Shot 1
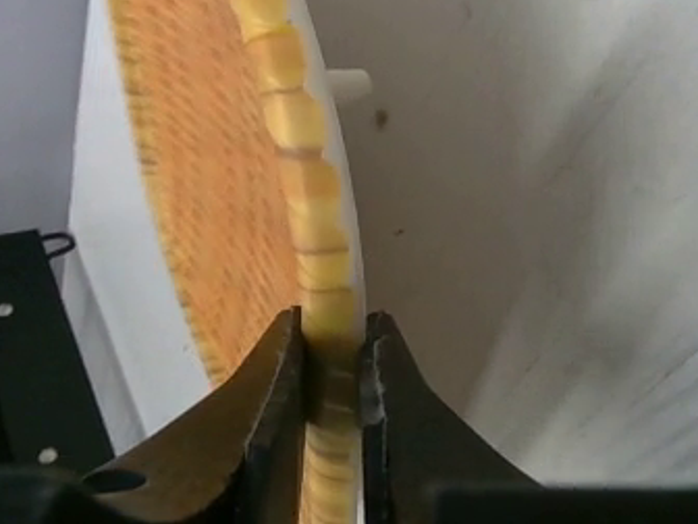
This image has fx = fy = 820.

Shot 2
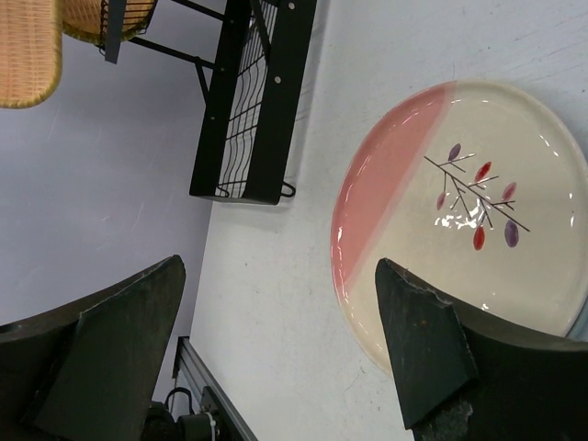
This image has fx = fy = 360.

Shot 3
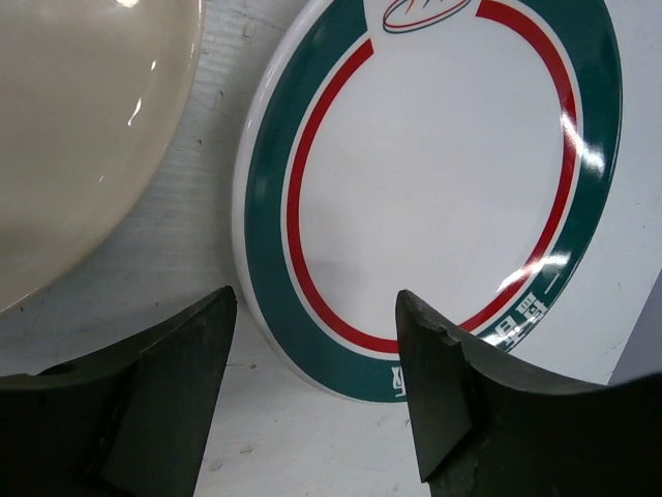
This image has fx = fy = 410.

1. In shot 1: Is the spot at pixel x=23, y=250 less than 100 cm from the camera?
Yes
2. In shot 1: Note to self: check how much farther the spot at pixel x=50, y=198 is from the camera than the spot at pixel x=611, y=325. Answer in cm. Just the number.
42.5
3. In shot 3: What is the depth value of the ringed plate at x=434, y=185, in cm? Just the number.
19.2
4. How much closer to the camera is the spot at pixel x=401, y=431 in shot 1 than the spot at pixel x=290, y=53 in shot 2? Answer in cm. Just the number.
35.5
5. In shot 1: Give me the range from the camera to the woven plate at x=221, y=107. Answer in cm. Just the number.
22.1
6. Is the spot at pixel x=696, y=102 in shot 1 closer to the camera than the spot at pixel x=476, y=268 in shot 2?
Yes
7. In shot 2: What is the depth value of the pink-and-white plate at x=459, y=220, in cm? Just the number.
23.0
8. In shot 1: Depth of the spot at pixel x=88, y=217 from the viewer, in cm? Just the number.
49.9
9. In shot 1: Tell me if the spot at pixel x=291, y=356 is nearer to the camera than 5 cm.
No
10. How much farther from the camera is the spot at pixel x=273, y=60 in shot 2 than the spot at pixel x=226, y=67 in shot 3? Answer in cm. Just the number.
30.2
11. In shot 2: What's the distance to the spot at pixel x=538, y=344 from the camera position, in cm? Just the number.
6.1
